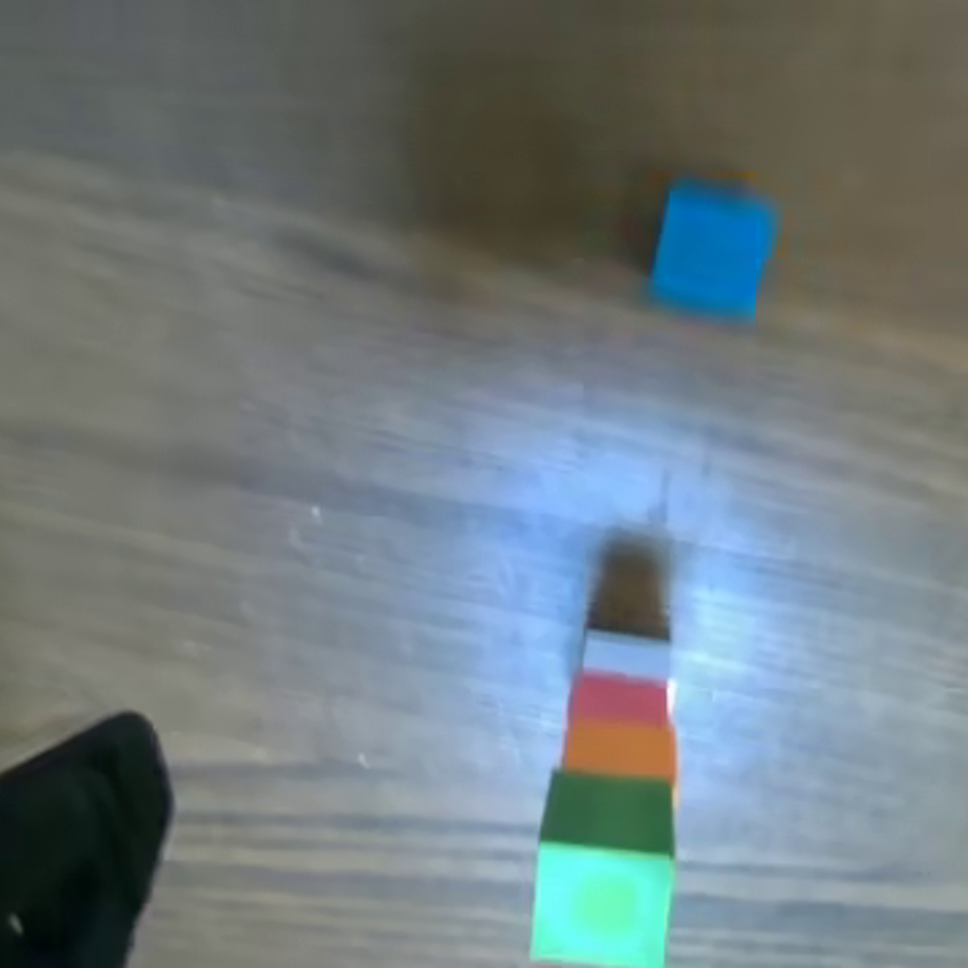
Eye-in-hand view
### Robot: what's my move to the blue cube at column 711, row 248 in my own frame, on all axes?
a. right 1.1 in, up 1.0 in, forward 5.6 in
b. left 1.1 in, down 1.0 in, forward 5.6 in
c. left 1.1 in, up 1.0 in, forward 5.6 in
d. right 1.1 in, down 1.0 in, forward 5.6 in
a. right 1.1 in, up 1.0 in, forward 5.6 in

